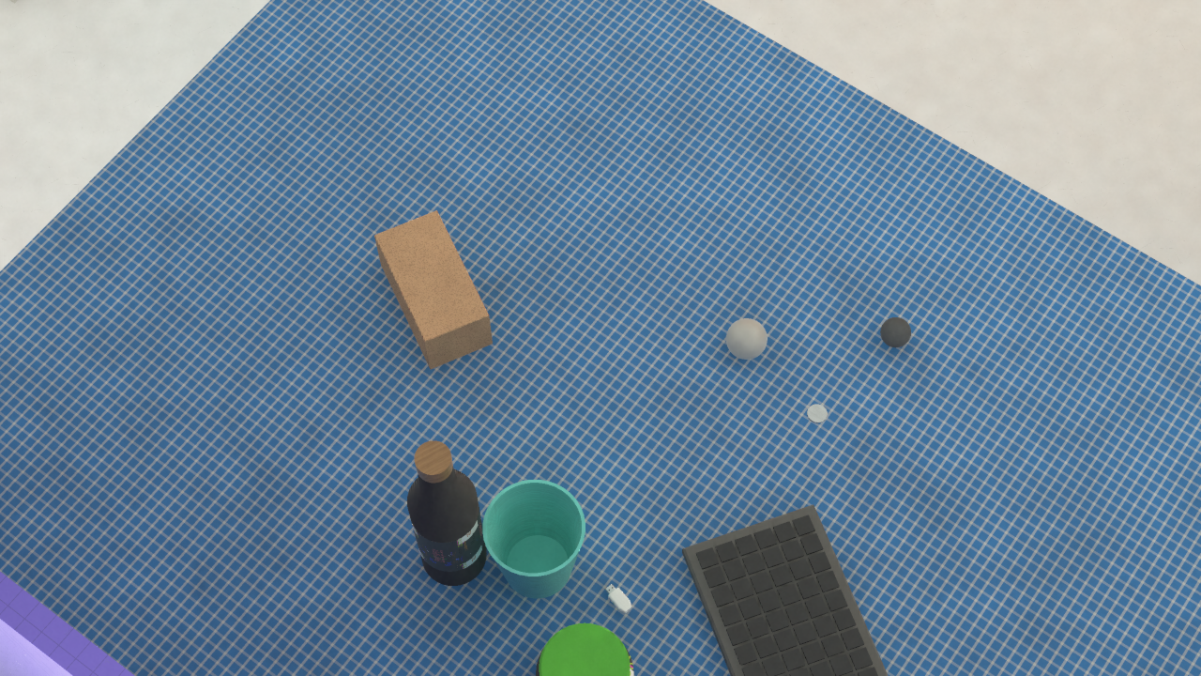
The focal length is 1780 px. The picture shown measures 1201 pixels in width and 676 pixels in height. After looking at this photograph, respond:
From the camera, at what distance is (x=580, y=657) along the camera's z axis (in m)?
1.49

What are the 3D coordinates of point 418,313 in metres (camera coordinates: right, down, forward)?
(-0.172, -0.024, 1.680)

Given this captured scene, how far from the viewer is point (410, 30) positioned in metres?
1.90

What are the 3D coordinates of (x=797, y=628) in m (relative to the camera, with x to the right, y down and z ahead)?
(0.176, 0.260, 1.587)

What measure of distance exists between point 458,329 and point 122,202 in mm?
398

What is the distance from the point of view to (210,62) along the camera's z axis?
1884 millimetres

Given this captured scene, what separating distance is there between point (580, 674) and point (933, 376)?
0.48m

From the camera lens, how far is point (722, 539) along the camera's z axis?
1.63m

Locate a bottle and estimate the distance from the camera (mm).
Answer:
(446, 517), 1487 mm

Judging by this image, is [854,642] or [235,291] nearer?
[854,642]

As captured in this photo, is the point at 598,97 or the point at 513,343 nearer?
the point at 513,343

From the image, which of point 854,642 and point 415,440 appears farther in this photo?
point 415,440

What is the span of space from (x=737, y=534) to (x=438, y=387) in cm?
32.2

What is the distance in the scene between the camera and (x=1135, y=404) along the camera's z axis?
170.4 cm

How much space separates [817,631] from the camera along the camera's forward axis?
1.59 meters

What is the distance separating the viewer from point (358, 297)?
1.76 metres

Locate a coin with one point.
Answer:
(816,413)

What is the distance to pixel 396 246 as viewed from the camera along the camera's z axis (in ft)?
5.62

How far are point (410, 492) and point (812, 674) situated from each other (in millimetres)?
392
